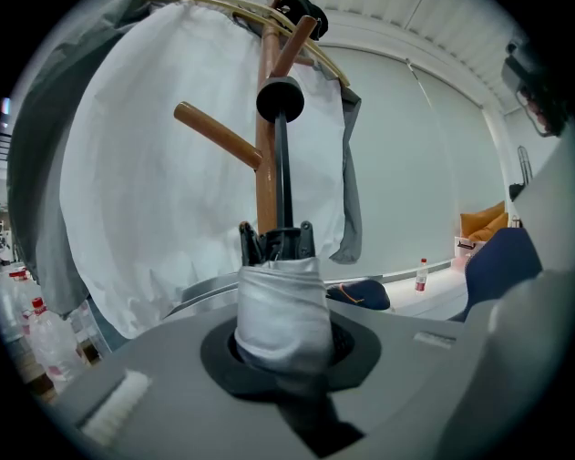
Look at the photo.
Input: Find the wooden coat rack pole and give the pixel. If something is missing from the image, reply "none".
Output: 264,177
